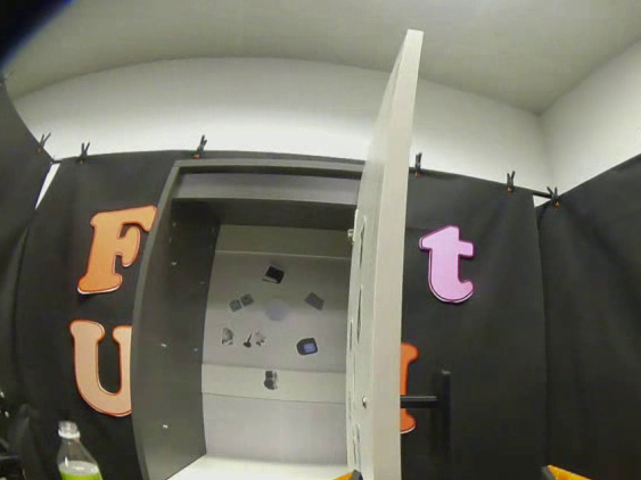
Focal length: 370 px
<question>Could you work out the distance between the surface at (x=393, y=388) and the surface at (x=502, y=294)? Give it in cm. Number only.</question>
<answer>116</answer>
<question>Could you work out the distance between the surface at (x=563, y=49) and the surface at (x=360, y=83)? Give it in cm. Number only.</question>
<answer>129</answer>
<question>Could you work out the distance between the surface at (x=610, y=66) and the surface at (x=361, y=121)? Give it in cm. Number only.</question>
<answer>161</answer>
